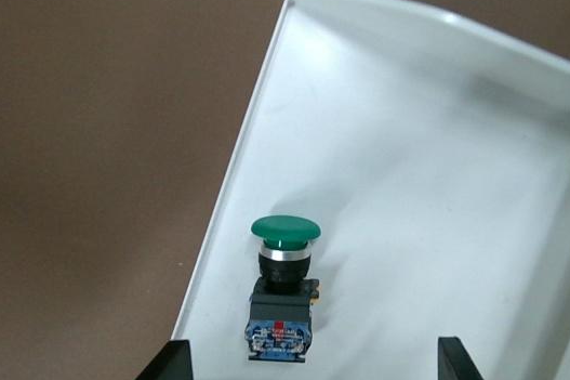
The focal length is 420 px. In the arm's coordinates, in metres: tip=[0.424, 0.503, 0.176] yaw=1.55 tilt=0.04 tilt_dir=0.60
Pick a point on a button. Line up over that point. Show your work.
Button: at (282, 283)
Going straight down, the gripper lands at: (319, 267)
Error right in the picture ~ -0.019 m
Error up in the picture ~ 0.001 m
Picture right, in the arm's axes = (cos(yaw), sin(yaw)) = (cos(1.55), sin(1.55)) = (0.021, 1.000)
Picture up, in the arm's axes = (-sin(yaw), cos(yaw)) = (-1.000, 0.021)
Move = error right * picture right + error up * picture up = -0.019 * (0.021, 1.000) + 0.001 * (-1.000, 0.021) = (-0.001, -0.019) m
Goal = tip + move = (0.424, 0.503) + (-0.001, -0.019) = (0.423, 0.484) m
Length of the move = sqrt((-0.001)**2 + (-0.019)**2) = 0.019 m
Lined up before the move (within 0.02 m)? 0.019 < 0.02, so yes
